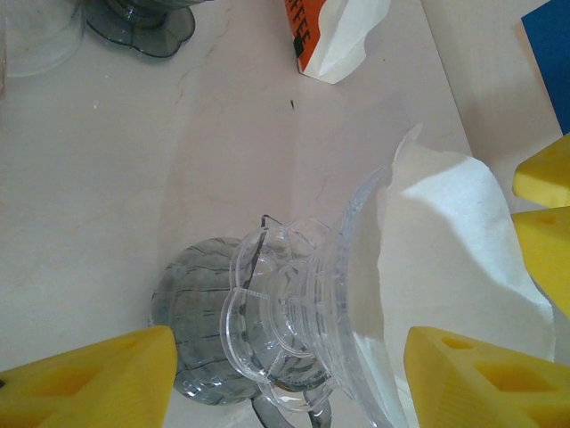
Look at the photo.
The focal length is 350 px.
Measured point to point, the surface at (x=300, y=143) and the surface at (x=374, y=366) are 0.291 m apart.
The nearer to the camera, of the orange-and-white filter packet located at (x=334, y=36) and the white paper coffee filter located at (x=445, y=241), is the white paper coffee filter.
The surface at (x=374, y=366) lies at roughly 0.092 m from the camera.
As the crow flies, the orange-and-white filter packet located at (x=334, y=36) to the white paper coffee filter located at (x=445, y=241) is 0.296 m.
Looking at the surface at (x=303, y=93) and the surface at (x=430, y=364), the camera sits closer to the surface at (x=430, y=364).
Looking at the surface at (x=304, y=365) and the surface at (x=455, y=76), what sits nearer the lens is the surface at (x=304, y=365).
